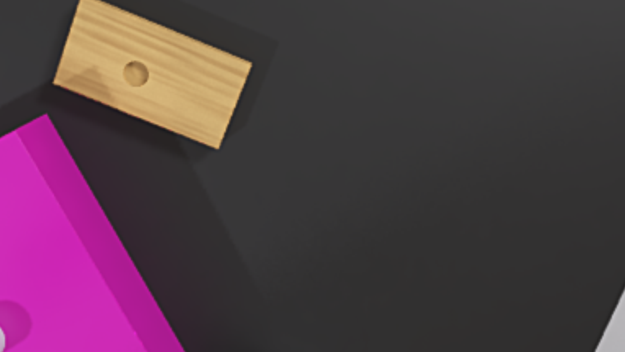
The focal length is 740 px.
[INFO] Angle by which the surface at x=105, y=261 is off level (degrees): 90
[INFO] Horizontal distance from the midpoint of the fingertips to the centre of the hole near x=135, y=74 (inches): 2
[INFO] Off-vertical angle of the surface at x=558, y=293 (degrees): 90
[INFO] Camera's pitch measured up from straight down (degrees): 14
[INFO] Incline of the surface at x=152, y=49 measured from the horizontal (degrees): 0
